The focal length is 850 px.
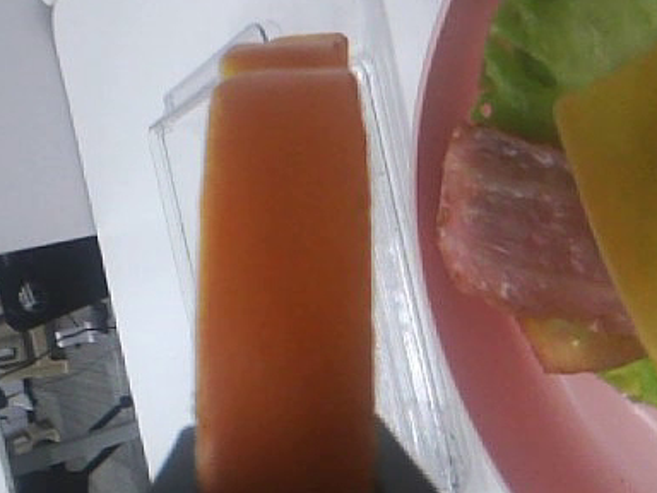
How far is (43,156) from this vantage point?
0.726 meters

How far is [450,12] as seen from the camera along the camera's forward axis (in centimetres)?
24.0

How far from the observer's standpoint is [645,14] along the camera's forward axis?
19.4 centimetres

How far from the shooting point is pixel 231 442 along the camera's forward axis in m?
0.087

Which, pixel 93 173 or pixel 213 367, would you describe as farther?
pixel 93 173

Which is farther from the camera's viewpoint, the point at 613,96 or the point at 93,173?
the point at 93,173

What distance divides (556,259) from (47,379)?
5.135 meters

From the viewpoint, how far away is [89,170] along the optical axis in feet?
2.327

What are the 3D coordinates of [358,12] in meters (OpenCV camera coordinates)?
(0.011, -0.089, 0.331)

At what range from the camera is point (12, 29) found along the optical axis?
2.355 feet

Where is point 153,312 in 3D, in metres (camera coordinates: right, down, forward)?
(-0.132, 0.050, 0.635)

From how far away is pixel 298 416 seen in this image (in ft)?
0.285

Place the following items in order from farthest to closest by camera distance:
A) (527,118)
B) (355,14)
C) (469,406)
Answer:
(355,14)
(469,406)
(527,118)

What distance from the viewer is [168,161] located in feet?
1.382

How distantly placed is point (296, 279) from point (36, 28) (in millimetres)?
713

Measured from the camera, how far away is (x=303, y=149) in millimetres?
90

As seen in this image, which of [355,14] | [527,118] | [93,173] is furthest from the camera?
[93,173]

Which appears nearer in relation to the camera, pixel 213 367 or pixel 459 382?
pixel 213 367

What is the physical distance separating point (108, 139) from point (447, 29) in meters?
0.448

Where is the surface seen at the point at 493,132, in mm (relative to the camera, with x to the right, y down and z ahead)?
(44, -30, 232)

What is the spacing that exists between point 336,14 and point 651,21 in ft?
0.562

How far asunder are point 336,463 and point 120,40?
0.534 m

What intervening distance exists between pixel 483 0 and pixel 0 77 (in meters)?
0.576
